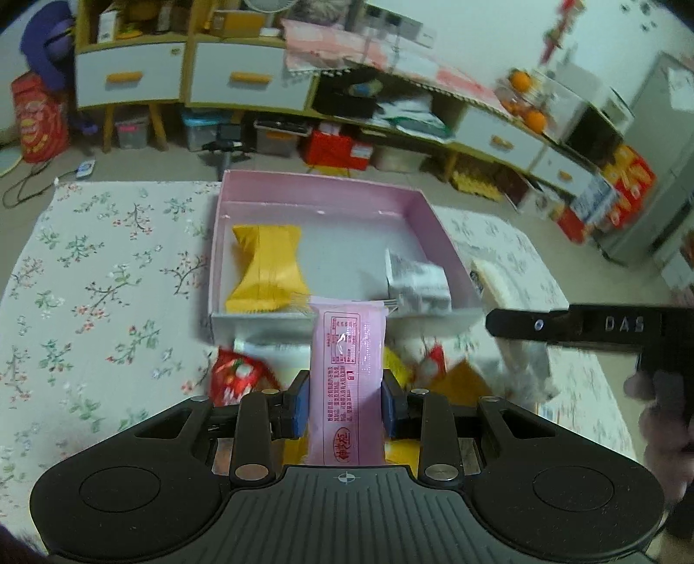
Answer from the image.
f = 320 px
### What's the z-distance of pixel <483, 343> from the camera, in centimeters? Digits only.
34.1

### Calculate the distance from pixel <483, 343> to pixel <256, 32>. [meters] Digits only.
0.969

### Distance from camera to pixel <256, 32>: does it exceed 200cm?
Nope

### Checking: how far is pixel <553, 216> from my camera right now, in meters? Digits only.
1.487

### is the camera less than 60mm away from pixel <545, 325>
Nope

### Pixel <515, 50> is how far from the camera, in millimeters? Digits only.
972

